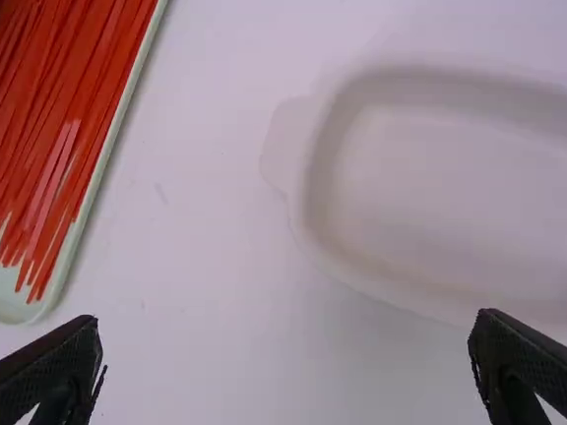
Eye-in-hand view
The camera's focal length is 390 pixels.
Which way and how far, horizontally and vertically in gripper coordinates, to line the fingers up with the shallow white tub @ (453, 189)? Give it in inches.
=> 4.1 inches right, then 1.3 inches down
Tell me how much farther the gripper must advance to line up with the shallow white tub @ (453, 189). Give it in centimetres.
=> 15.2 centimetres
